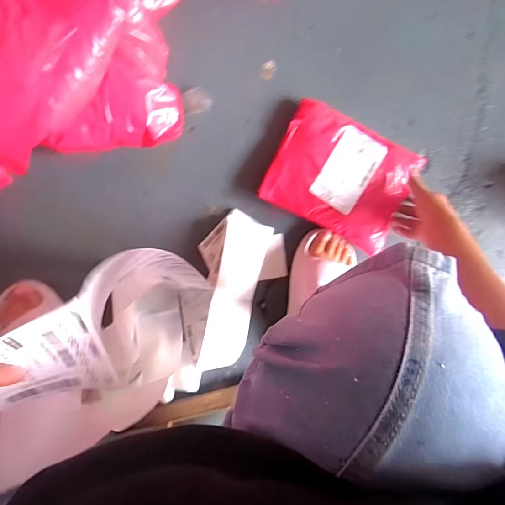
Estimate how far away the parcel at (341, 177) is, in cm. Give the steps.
Edges: (283, 137), (403, 201)
True size ≈ 22.7 cm
Size in pixels = sqrt((403 - 283)^2 + (201 - 137)^2) = 136 px
Focal length ≈ 340 px
Distance = focal length * true size / size in pixels = 340 * 22.7 / 136 = 56.8 cm
